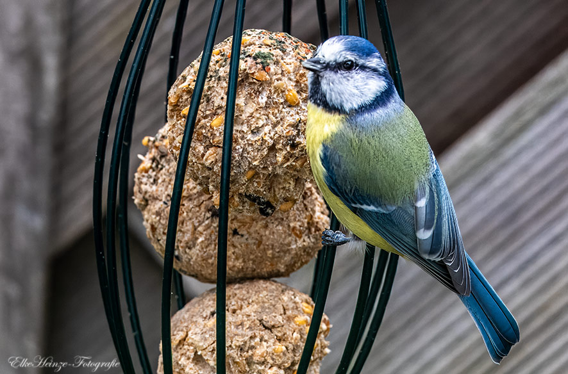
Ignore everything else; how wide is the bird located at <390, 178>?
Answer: 4.1 centimeters
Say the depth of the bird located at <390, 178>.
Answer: 26.2 centimeters
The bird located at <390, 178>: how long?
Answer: 11.0 centimeters
